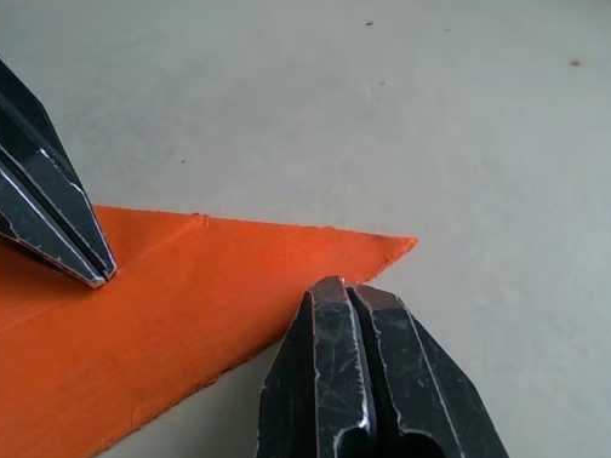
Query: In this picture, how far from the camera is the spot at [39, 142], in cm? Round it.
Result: Depth: 10cm.
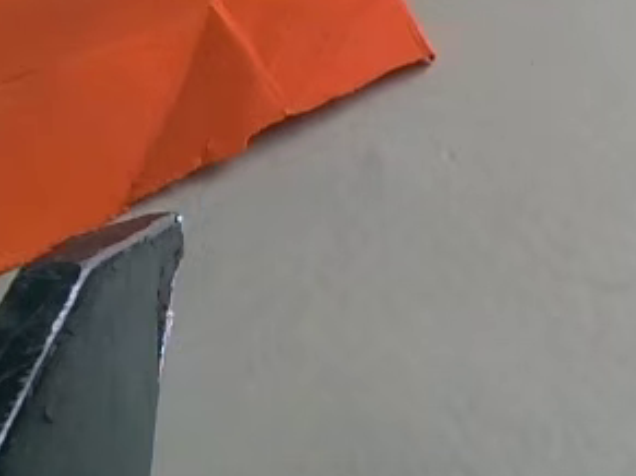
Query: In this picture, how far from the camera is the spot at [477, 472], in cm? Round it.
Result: Depth: 13cm.
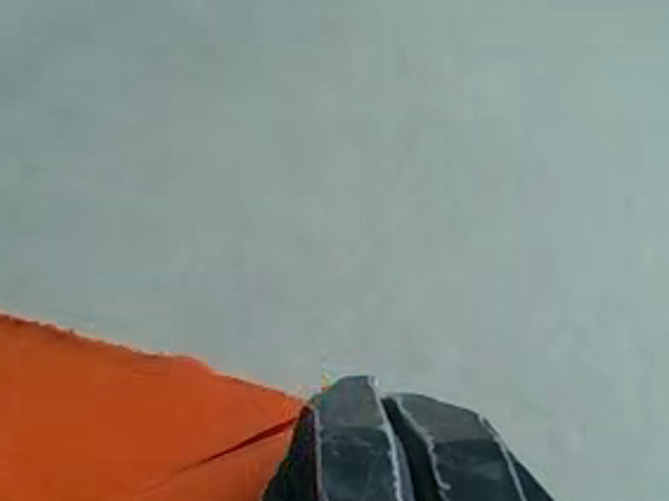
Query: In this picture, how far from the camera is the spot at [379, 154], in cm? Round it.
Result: Depth: 14cm.
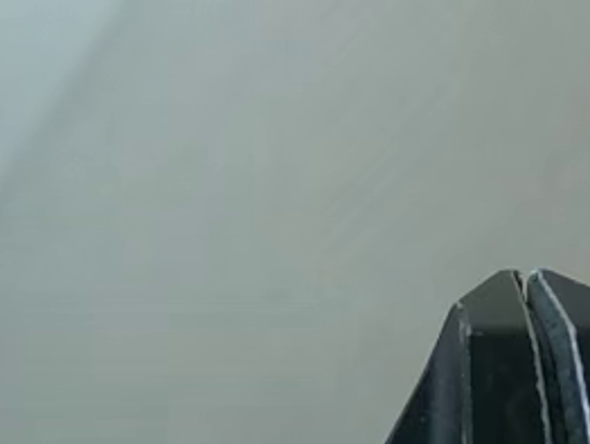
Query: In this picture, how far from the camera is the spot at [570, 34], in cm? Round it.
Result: Depth: 18cm.
